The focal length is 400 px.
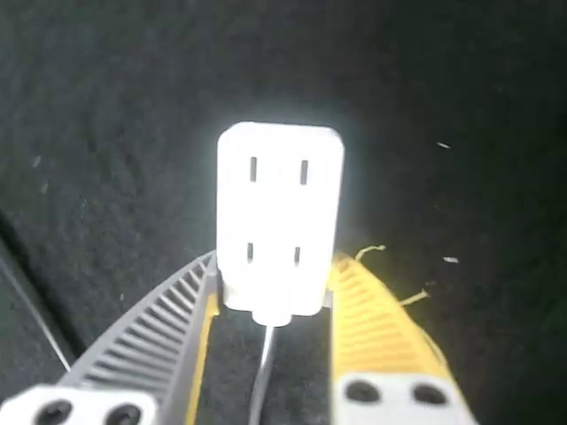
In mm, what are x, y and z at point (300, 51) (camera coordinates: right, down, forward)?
(7, -41, 107)

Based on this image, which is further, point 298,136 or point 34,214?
point 34,214

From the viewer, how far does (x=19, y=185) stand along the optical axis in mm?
123

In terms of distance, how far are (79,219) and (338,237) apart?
8.0 cm

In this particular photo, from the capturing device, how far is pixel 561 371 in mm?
126

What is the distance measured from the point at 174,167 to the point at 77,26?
0.04m

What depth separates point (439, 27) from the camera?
102mm

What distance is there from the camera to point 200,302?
103 millimetres

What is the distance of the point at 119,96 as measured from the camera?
11.3 centimetres

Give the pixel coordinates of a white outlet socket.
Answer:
(281, 204)

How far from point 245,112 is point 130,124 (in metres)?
0.03

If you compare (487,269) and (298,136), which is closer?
(298,136)

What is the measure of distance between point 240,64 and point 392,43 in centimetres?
4.0

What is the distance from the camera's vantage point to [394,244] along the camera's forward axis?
11.9 cm

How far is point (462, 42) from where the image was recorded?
0.10m

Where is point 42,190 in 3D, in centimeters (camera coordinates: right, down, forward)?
(-7.0, -0.5, 12.3)

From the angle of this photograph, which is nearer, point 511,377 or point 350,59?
point 350,59

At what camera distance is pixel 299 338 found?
0.430 ft
